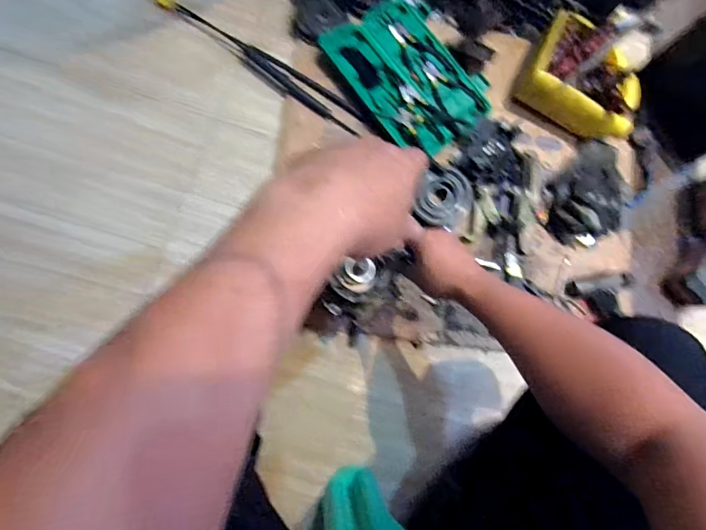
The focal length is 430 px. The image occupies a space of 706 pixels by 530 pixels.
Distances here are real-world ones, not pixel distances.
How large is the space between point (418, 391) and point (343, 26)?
679mm

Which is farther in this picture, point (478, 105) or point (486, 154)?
point (478, 105)

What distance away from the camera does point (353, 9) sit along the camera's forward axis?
2.647ft

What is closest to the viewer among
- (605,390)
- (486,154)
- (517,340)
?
(605,390)

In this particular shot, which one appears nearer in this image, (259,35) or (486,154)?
(486,154)

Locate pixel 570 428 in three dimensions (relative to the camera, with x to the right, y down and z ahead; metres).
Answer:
(0.192, 0.143, 0.367)

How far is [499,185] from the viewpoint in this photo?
0.77 metres

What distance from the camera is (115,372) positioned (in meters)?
0.19

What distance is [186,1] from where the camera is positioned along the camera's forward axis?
789mm

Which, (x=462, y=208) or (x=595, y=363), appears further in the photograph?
(x=462, y=208)

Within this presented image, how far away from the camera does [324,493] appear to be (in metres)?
0.69

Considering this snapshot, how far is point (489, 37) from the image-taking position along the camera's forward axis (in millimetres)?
793

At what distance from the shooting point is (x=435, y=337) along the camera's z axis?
0.74 metres

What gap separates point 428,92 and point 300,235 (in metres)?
0.68

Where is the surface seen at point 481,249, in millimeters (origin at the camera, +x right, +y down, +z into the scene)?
(236, -29, 762)

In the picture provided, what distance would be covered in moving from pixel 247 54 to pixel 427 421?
72.6 centimetres

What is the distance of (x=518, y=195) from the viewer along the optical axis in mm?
707

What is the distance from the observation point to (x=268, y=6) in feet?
2.63

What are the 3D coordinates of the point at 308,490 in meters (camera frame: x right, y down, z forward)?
(-0.067, 0.354, 0.692)

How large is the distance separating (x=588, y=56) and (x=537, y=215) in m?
0.29

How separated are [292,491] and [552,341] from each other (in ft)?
1.63

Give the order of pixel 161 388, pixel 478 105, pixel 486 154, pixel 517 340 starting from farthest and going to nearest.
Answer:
pixel 478 105 → pixel 486 154 → pixel 517 340 → pixel 161 388

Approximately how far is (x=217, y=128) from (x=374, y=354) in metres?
0.50
